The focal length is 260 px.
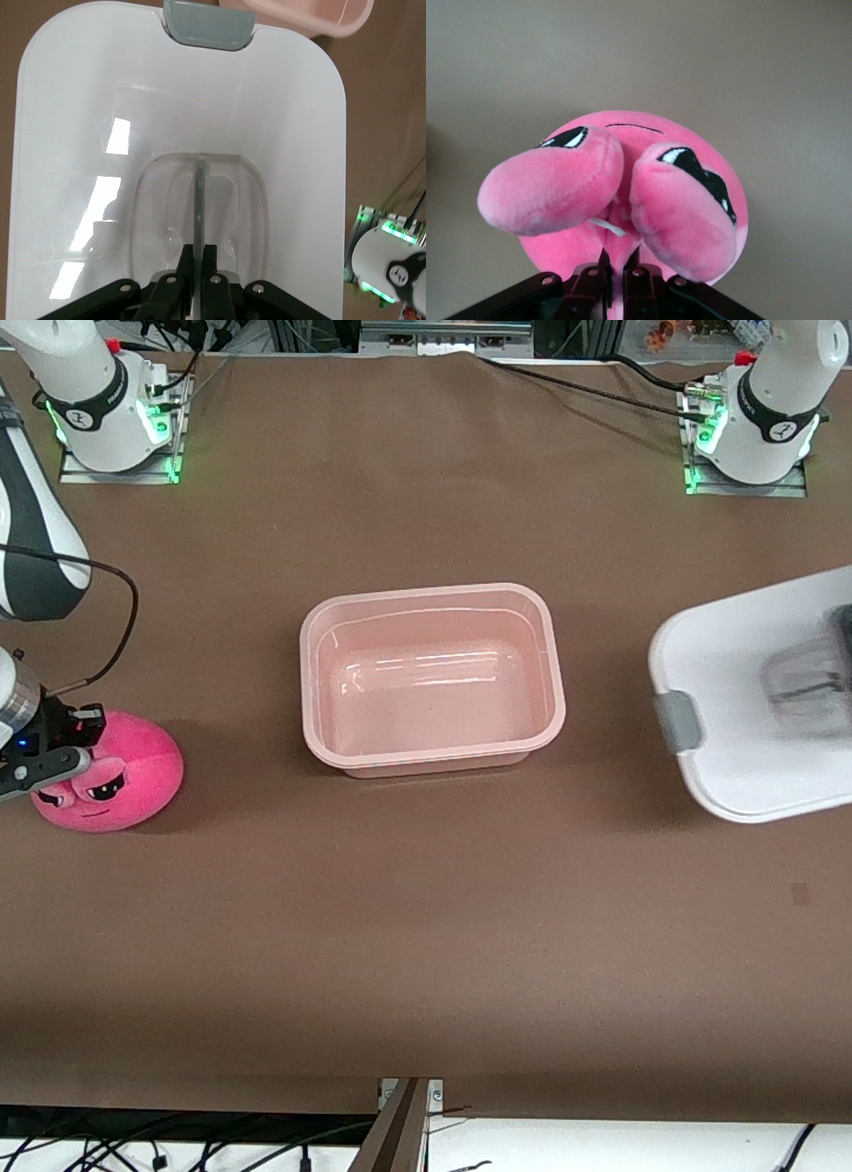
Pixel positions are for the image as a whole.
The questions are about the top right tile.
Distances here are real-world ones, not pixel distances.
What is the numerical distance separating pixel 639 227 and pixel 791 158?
24.5 centimetres

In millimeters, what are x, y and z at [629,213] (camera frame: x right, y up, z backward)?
(-5, -25, -120)

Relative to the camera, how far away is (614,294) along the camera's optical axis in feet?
0.416

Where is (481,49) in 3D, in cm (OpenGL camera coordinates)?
(-17.3, 12.1, -27.7)

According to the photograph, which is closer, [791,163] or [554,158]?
[554,158]

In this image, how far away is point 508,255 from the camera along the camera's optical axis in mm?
307

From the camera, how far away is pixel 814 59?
269 mm

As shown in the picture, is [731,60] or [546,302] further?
[731,60]

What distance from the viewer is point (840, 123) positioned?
10.92 inches

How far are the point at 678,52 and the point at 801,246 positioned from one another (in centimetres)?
26.1

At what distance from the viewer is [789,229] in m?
0.294

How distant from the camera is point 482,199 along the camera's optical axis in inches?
3.70

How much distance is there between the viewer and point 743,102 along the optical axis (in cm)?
27.7

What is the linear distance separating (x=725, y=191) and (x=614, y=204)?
5.0 centimetres

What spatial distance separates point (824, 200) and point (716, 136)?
14.3 cm

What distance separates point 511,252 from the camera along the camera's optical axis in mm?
307

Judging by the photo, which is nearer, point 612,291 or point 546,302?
point 546,302

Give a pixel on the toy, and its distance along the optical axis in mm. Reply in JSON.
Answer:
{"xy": [626, 193], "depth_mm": 121}
